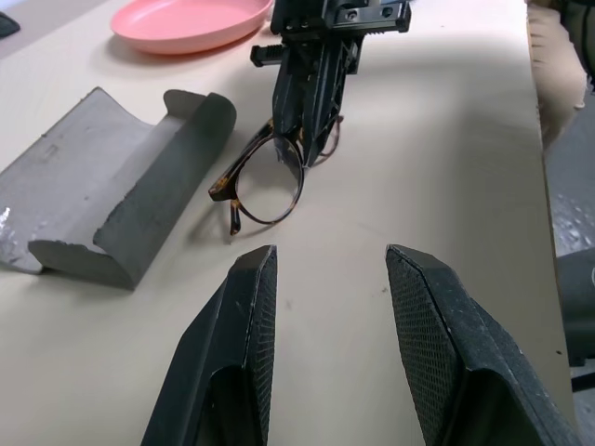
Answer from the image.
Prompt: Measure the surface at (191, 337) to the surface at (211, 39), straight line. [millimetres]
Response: 375

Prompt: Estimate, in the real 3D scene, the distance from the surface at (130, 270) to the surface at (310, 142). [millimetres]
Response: 117

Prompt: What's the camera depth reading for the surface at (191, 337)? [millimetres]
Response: 66

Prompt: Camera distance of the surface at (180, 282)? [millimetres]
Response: 191

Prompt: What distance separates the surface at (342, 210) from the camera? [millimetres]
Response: 209

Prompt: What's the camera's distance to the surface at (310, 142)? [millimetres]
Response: 207

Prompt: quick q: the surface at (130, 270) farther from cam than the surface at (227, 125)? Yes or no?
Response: no

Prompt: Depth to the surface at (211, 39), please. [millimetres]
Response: 368

